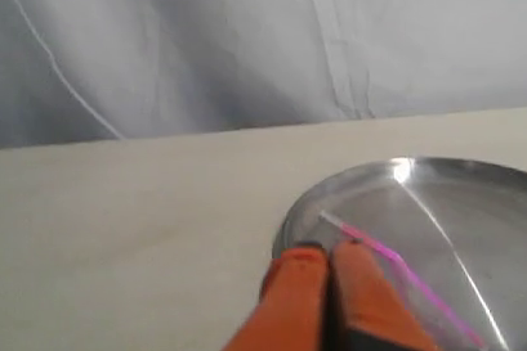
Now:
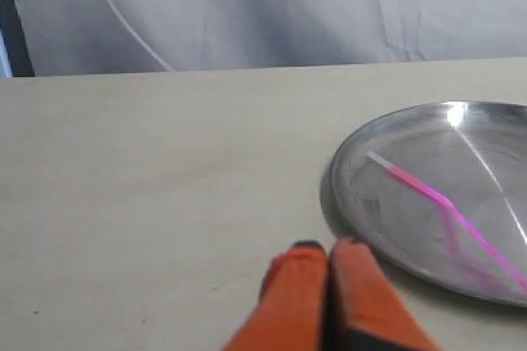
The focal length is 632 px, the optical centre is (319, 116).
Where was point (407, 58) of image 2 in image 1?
[357, 116]
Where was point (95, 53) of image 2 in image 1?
[44, 124]
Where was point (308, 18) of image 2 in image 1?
[258, 82]
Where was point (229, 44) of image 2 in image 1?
[181, 109]
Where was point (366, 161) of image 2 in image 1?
[318, 220]
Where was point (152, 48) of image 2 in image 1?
[102, 116]
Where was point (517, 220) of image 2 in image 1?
[467, 273]
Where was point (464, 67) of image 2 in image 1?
[411, 124]
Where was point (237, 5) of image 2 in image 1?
[188, 72]
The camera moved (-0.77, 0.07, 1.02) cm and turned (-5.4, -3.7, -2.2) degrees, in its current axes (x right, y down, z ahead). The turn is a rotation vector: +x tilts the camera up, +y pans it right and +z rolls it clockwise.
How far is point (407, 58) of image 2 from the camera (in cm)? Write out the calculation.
In image 1: (357, 116)
Lens distortion: small
With the camera's turn undone = (357, 116) rotated by (5.4, 3.7, 2.2) degrees = (400, 58)
Parallax in x = 400 - 407 = -7 px, too small to triangulate
Estimated depth ≈ 72.7 cm
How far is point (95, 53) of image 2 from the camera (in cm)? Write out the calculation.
In image 1: (44, 124)
Lens distortion: small
With the camera's turn undone = (44, 124) rotated by (5.4, 3.7, 2.2) degrees = (91, 55)
Parallax in x = 91 - 95 = -4 px, too small to triangulate
Estimated depth ≈ 71.0 cm
